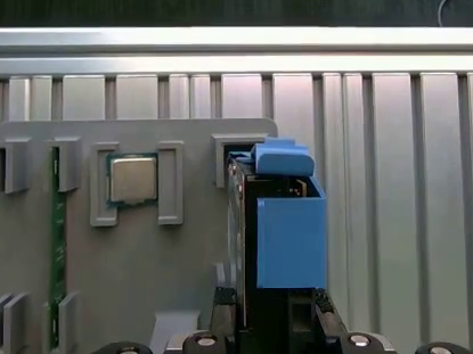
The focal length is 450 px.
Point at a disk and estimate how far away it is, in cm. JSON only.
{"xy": [285, 231], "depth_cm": 12.5}
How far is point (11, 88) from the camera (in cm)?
33.1
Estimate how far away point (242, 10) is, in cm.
117.3
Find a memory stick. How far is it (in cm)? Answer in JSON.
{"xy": [57, 231], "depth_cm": 30.4}
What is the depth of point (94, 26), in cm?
114.2
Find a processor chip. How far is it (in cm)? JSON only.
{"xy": [131, 178], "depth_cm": 31.8}
